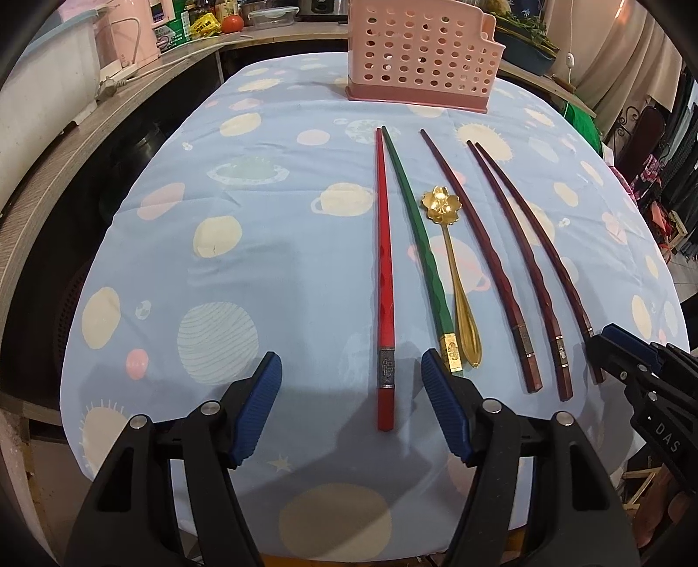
Measured in 3D, the distance from point (289,102) to point (323,234) is 0.210 m.
In the real scene, point (422,99) and point (210,90) are separated by 0.545 m, point to point.
The vector from point (293,456) to point (484,180) has a length of 0.237 m.
Seen from the camera, point (428,431) lies at a depth of 0.109 m.
Ranking point (484,180) and point (422,99) by depth, the farther comes out as point (422,99).
In camera coordinates, point (323,234) has a depth of 0.161 m.
The depth of point (210,90) exceeds that of point (293,456) by 0.365 m.
